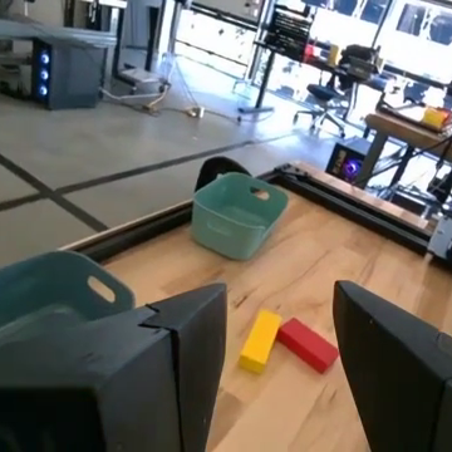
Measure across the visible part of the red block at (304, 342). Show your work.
Actual span: about 6.0 cm
Opposite edges: (283, 326), (332, 363)
Apparent span = sqrt((332 - 283)^2 + (363 - 326)^2) = 61 px
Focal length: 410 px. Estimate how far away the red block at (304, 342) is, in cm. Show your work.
Depth = focal length * actual span / apparent span = 410 * 6.0 / 61 = 40.3 cm
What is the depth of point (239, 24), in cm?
474.7
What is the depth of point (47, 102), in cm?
316.2
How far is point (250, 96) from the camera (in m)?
5.08
